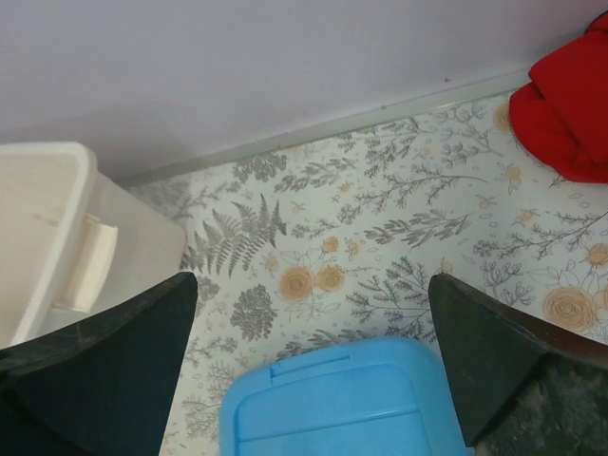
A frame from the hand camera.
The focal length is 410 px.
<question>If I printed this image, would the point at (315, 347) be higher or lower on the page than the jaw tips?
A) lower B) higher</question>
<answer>A) lower</answer>
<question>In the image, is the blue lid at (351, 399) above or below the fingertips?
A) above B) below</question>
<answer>B) below</answer>
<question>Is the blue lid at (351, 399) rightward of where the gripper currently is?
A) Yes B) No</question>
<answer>A) Yes</answer>
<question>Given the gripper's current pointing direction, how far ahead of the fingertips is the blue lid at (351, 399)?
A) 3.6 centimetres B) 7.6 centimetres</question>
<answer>A) 3.6 centimetres</answer>
